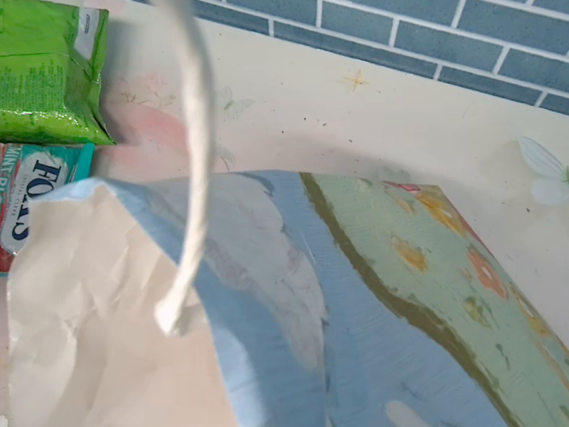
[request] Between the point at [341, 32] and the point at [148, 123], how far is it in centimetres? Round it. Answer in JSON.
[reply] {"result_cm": 25}
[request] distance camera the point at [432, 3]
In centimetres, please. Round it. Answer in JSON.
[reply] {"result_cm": 46}
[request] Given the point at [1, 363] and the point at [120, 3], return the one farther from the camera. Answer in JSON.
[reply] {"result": "point at [120, 3]"}
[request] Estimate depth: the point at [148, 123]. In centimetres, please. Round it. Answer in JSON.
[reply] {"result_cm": 47}
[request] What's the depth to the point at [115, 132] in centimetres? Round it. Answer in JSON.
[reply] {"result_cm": 46}
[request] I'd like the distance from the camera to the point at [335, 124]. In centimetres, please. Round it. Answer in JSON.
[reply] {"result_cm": 47}
